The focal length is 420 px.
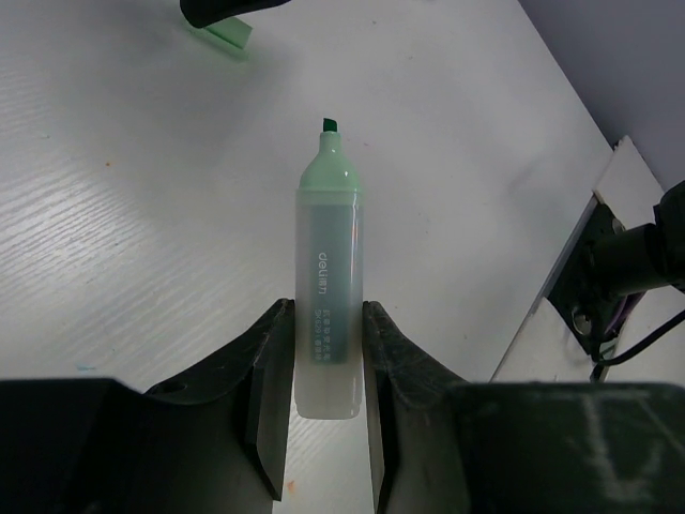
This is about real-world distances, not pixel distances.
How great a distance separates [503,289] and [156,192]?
0.900ft

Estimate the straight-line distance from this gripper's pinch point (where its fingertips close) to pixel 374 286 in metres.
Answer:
0.130

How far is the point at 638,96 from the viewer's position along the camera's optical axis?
1.892 ft

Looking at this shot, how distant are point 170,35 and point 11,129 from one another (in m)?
0.107

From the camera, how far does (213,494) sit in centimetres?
6.5

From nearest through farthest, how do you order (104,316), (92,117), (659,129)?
(104,316) < (92,117) < (659,129)

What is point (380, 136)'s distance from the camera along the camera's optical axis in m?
0.324

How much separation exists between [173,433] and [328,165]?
10.5cm

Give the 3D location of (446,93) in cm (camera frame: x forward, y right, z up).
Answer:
(39.1, 9.5, 15.9)

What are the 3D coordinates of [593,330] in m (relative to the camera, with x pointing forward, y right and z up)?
(0.397, 0.237, -0.064)

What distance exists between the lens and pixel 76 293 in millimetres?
184

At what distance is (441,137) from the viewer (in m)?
0.366

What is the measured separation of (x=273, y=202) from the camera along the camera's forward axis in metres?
0.254

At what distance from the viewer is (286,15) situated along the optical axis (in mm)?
306

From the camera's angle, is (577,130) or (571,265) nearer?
(571,265)

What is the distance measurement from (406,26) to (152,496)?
42.8 cm

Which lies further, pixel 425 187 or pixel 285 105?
pixel 425 187

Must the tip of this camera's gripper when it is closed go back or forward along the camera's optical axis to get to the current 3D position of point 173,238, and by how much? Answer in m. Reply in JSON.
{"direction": "forward", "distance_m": 0.065}

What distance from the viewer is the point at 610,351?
0.406m

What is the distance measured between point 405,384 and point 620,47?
2.231 ft

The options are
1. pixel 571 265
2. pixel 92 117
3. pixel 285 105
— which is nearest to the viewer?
pixel 92 117

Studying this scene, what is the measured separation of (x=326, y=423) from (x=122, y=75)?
220 mm

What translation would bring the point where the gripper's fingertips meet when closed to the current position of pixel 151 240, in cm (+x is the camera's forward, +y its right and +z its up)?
(5.9, -9.1, 2.8)

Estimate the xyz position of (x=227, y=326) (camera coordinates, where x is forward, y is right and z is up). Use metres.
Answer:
(0.217, -0.061, -0.033)

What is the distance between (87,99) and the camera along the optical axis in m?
0.211

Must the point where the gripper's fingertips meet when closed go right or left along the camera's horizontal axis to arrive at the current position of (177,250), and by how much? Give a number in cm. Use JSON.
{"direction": "left", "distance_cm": 8.1}

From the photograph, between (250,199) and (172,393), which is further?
(250,199)
